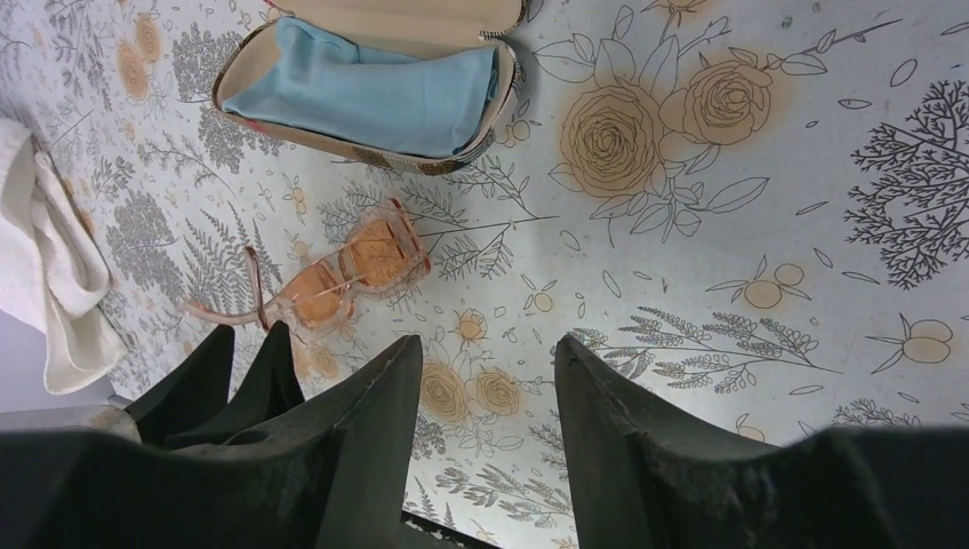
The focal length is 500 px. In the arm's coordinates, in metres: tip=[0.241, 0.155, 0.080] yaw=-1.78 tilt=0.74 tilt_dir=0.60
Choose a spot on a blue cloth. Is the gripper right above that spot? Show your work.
Blue cloth: at (398, 103)
Where the gripper would land: (588, 265)
Gap right in the picture ≈ -0.075 m
Gap up in the picture ≈ 0.065 m
Picture right, in the arm's axes = (cos(yaw), sin(yaw)) = (cos(-1.78), sin(-1.78)) = (-0.208, -0.978)
Picture up, in the arm's axes = (-sin(yaw), cos(yaw)) = (0.978, -0.208)
Move = gap right * picture right + gap up * picture up = -0.075 * (-0.208, -0.978) + 0.065 * (0.978, -0.208) = (0.079, 0.060) m
New position = tip + move = (0.241, 0.155) + (0.079, 0.060) = (0.320, 0.215) m
Length of the move = sqrt(0.079^2 + 0.060^2) = 0.099 m
Lined up (within 0.02 m)? 0.099 >= 0.02, so no
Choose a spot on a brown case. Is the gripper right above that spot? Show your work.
Brown case: at (429, 29)
Where the gripper would land: (588, 265)
Gap right in the picture ≈ -0.079 m
Gap up in the picture ≈ 0.094 m
Picture right, in the arm's axes = (cos(yaw), sin(yaw)) = (cos(-1.78), sin(-1.78)) = (-0.208, -0.978)
Picture up, in the arm's axes = (-sin(yaw), cos(yaw)) = (0.978, -0.208)
Move = gap right * picture right + gap up * picture up = -0.079 * (-0.208, -0.978) + 0.094 * (0.978, -0.208) = (0.108, 0.058) m
New position = tip + move = (0.241, 0.155) + (0.108, 0.058) = (0.349, 0.213) m
Length of the move = sqrt(0.108^2 + 0.058^2) = 0.123 m
Lined up (within 0.02 m)? 0.123 >= 0.02, so no
